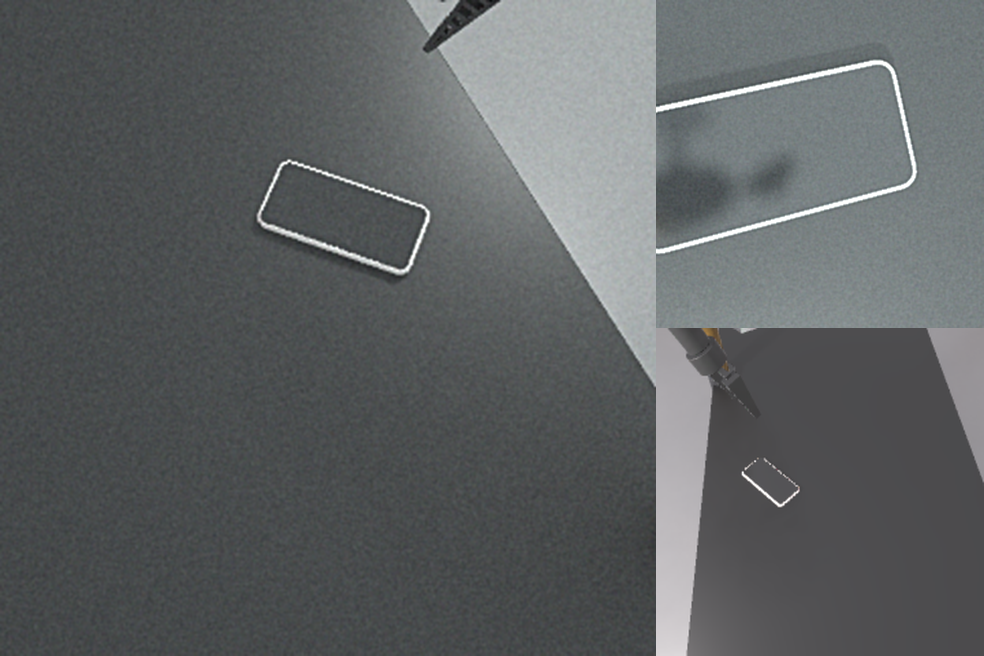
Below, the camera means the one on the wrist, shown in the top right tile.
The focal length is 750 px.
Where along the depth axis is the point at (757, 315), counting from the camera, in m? Approximately 0.422 m.
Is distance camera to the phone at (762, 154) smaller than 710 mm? Yes.
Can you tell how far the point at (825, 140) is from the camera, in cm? Roughly 41.5 cm from the viewpoint.
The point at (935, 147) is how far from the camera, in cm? 43.4 cm.
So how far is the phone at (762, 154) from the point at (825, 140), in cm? About 3.5 cm, straight-line.
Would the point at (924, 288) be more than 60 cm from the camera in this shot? No.
